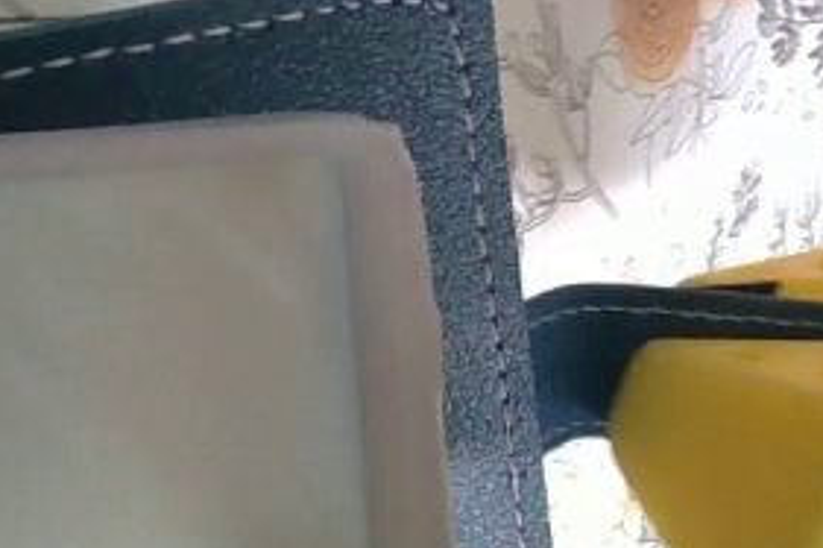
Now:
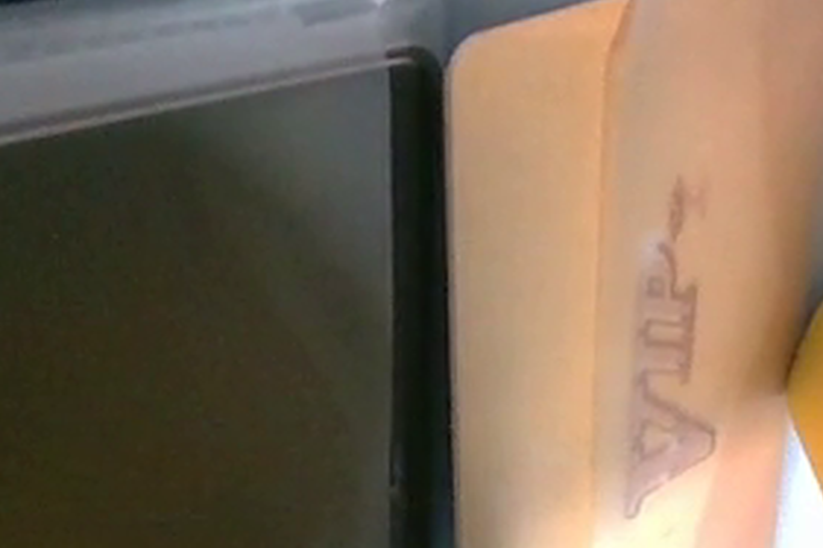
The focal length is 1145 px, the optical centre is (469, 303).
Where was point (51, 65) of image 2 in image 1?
out of view
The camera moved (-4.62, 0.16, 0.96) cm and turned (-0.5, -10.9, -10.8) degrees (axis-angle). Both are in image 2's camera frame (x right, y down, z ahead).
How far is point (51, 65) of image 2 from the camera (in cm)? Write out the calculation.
Match in image 1: out of view, so can't triangulate
Depth by eye ≈ 6.1 cm
